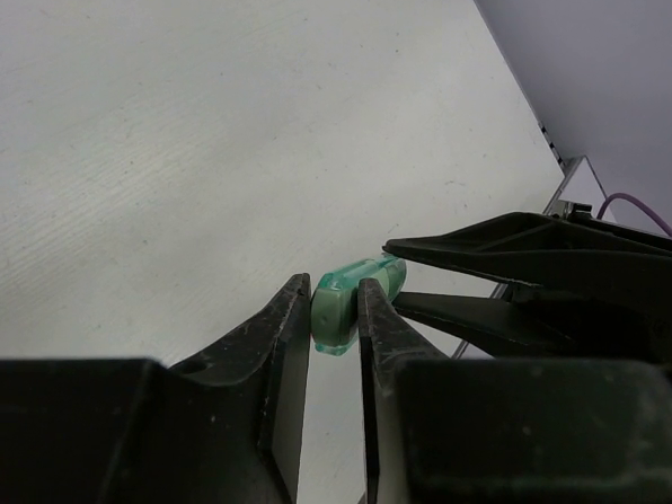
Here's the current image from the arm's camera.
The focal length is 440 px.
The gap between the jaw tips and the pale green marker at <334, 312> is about 1.2 centimeters.
